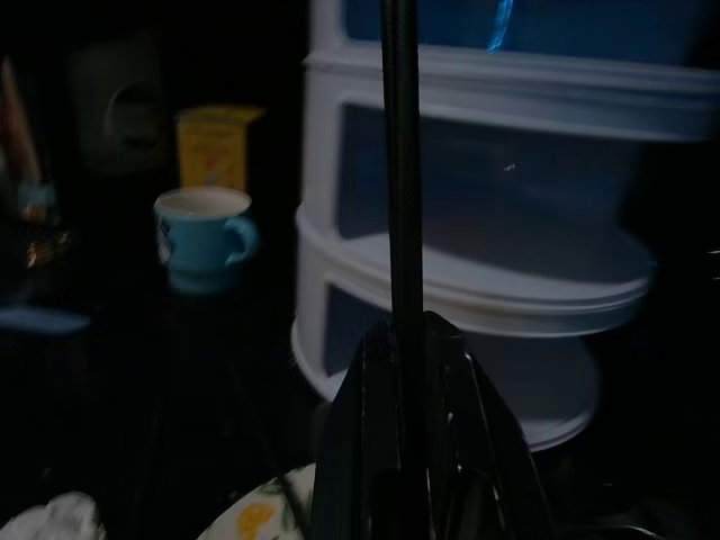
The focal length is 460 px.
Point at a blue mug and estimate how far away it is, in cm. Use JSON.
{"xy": [204, 239], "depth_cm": 40.2}
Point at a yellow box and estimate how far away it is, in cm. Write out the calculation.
Position in the image: (216, 147)
Opposite edges: (177, 142), (246, 148)
Size in pixels = √((246 - 177)² + (148 - 142)²) = 69 px
Real size ≈ 7.5 cm
Distance from the camera = focal length · real size / size in pixels = 460 · 7.5 / 69 = 50.0 cm
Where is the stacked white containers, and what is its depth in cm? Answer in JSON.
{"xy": [484, 282], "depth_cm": 25.6}
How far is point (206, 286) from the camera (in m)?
0.43
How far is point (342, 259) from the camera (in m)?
0.27
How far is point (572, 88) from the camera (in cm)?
20.1
